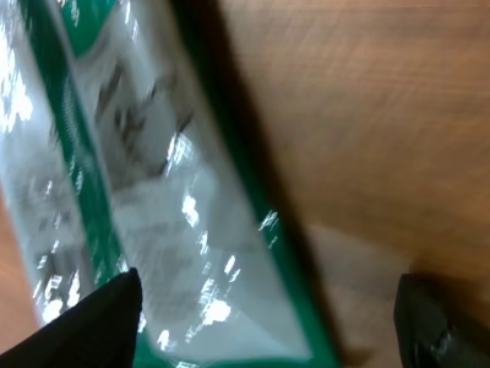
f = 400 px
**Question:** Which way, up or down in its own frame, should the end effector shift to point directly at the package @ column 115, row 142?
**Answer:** up

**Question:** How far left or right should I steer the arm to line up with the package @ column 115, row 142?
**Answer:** 4.7 centimetres left

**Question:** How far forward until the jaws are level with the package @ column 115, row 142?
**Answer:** approximately 3.9 centimetres

